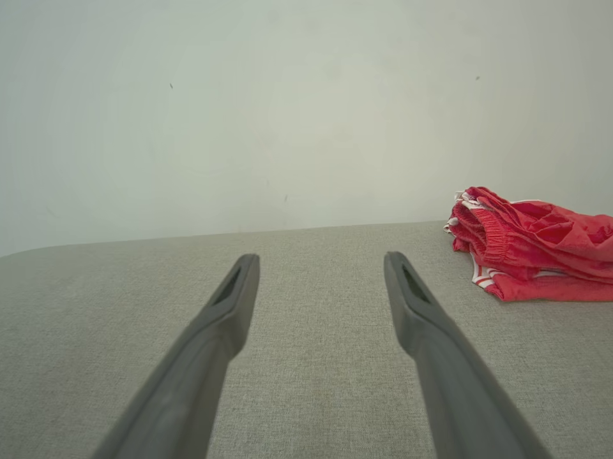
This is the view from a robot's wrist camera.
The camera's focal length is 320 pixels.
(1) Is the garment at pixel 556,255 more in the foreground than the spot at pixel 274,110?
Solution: yes
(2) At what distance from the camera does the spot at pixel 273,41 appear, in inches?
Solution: about 23.3 in
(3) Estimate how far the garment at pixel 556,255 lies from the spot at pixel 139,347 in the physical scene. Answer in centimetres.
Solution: about 38.9 cm
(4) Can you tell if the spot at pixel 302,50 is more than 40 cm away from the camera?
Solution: yes
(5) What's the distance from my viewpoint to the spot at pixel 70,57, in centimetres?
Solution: about 65.7 cm
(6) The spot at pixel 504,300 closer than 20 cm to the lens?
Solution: no
